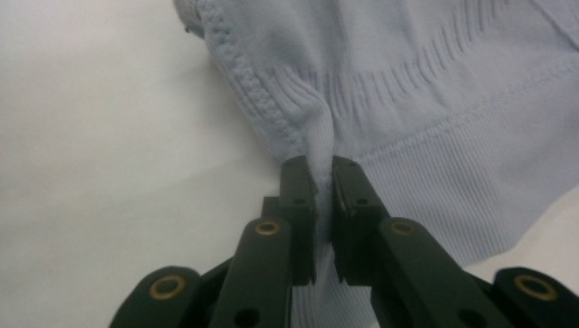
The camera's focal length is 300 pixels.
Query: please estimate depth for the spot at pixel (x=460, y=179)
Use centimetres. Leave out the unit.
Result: 14.8
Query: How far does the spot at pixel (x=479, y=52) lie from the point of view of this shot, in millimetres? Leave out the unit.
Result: 181
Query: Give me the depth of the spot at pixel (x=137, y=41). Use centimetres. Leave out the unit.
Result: 12.4
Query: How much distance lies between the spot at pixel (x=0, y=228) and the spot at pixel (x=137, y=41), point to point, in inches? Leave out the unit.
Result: 3.3
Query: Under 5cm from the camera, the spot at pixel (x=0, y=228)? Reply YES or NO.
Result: NO
